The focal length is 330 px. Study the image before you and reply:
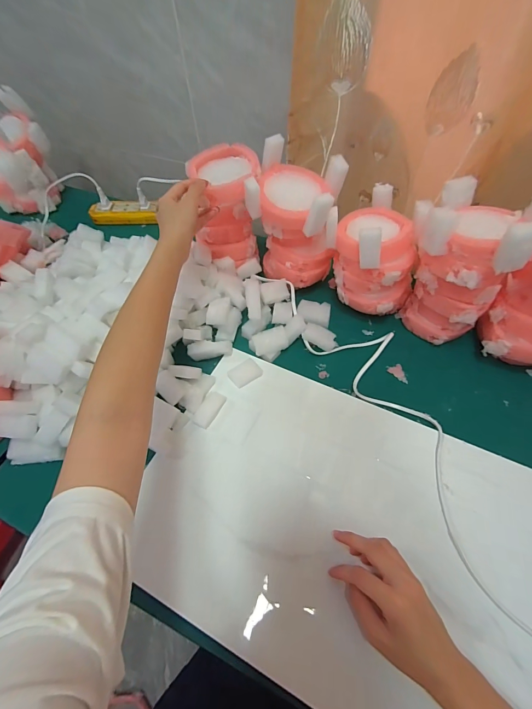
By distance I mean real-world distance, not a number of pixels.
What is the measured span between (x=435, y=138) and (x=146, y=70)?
0.574 meters

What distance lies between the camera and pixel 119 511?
21.7 cm

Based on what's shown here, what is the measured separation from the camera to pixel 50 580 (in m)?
0.176

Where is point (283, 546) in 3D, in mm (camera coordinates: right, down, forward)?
(19, 209, 354)

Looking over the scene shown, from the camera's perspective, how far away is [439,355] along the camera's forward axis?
485mm

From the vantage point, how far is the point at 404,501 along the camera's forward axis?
1.220 feet

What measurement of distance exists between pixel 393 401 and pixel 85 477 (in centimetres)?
37.7

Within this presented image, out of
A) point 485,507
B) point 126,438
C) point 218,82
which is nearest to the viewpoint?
point 126,438

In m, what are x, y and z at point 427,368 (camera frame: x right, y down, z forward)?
(0.234, 0.021, 0.472)

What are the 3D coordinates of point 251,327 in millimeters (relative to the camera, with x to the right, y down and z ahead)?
(-23, -41, 506)

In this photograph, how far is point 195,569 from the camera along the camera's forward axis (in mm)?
340

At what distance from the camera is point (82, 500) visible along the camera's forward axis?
21.0 centimetres

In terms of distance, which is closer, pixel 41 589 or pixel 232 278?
pixel 41 589

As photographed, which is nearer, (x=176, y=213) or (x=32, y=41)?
(x=176, y=213)

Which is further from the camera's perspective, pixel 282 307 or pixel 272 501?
pixel 282 307

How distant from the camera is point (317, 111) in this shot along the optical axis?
0.556 metres

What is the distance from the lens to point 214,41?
1.836 ft

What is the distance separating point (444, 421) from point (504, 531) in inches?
5.25

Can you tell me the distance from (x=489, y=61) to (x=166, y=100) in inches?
23.07

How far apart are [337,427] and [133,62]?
800 millimetres

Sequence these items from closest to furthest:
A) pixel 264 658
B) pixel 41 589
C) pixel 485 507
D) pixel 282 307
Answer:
pixel 41 589
pixel 264 658
pixel 485 507
pixel 282 307

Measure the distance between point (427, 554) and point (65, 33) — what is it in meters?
1.097

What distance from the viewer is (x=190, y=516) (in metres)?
0.367
